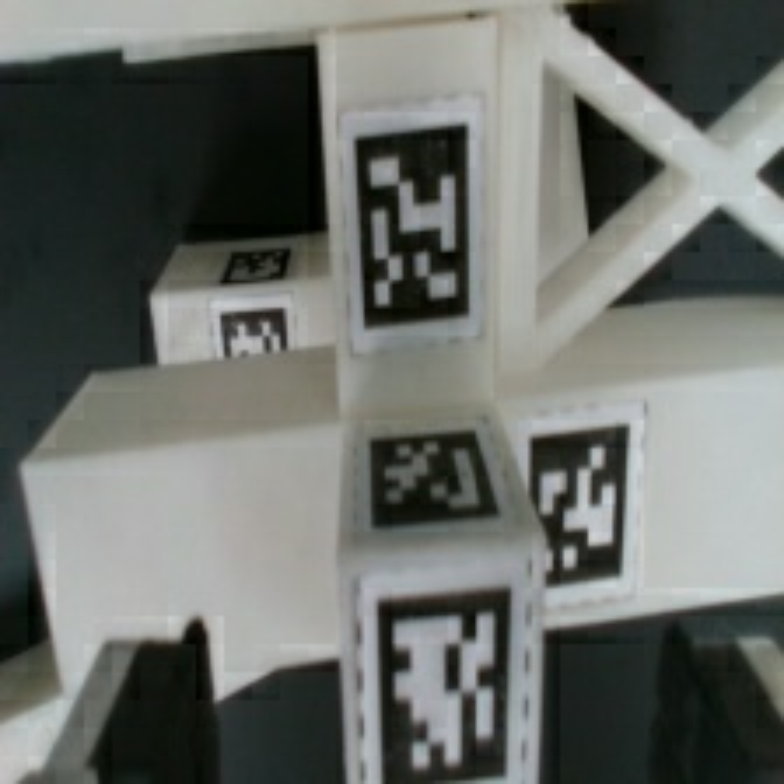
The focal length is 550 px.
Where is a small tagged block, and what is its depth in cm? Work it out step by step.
Location: (442, 544)
Endpoints: (341, 600), (540, 600)
Size in the image = 540 - 341 = 199 px
Physical size ≈ 3.0 cm
Depth = focal length · physical size / size in the image = 550 · 3.0 / 199 = 8.3 cm
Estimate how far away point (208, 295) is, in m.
0.169
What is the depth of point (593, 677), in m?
0.238
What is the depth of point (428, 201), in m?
0.101
